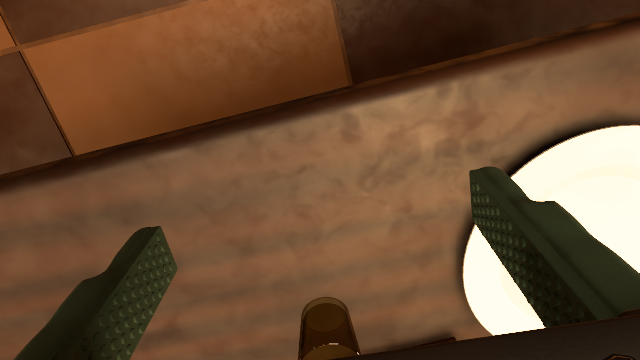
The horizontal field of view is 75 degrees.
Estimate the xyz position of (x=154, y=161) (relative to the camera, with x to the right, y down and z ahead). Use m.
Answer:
(-0.143, -0.016, 0.362)

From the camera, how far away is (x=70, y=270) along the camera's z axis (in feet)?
1.308

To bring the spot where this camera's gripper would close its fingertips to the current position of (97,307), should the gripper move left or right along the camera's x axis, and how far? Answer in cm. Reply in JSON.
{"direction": "left", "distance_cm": 5.8}

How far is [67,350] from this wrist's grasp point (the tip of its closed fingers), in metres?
0.083

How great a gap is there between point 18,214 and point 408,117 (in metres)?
0.356

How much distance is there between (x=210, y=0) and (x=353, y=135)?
819 mm

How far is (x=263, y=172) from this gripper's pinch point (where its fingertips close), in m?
0.226

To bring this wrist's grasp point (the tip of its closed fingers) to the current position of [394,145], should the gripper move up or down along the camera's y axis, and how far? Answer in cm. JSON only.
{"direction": "up", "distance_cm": 4.6}

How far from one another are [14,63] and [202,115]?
470 millimetres

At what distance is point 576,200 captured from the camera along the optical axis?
39.7cm

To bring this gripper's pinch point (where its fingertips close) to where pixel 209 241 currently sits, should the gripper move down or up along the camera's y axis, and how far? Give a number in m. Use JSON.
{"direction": "down", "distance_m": 0.043}

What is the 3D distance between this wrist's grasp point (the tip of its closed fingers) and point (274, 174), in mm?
226

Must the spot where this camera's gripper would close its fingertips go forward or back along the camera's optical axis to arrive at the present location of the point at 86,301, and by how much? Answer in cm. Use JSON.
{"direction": "back", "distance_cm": 3.8}

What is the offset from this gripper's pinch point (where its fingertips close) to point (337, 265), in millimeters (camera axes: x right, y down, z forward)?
(19, 70, 263)

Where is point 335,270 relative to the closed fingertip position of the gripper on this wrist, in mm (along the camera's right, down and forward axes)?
(17, 75, 265)

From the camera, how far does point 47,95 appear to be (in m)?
1.079

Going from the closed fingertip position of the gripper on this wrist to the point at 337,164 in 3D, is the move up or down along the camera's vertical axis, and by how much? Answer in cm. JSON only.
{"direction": "up", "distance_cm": 2.9}

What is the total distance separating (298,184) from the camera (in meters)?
0.379

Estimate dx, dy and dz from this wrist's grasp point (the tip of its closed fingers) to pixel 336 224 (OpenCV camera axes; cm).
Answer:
(1.7, 2.7, 24.5)

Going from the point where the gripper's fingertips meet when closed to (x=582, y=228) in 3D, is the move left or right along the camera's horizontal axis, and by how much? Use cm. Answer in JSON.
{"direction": "right", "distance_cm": 6.5}
